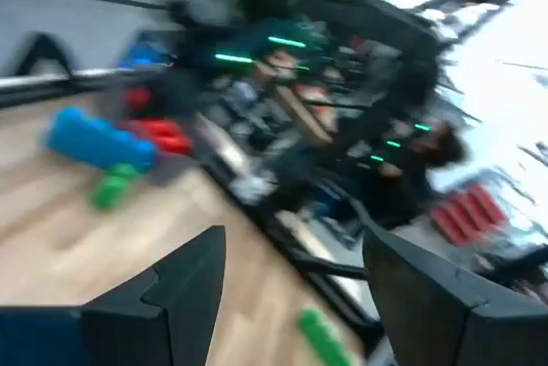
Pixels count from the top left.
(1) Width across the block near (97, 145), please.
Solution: Approximately 6.0 centimetres.
